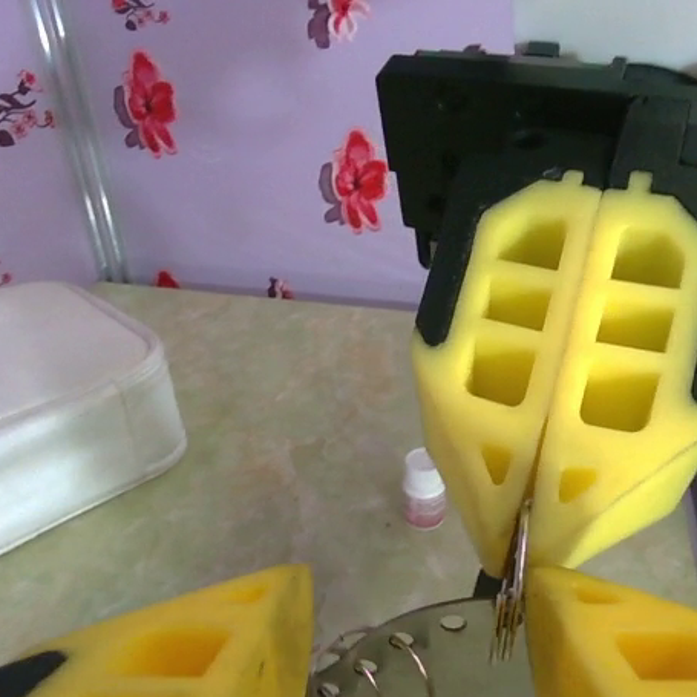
1. Is the white rounded square box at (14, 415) positioned to the left or right of the gripper in this frame?
Left, judging by the image.
2. Would you say the small white cylinder is less than 5.1 inches from the gripper's fingertips? Return a boolean.
False
3. How far forward until the jaws are level with the white rounded square box?
9.2 inches more.
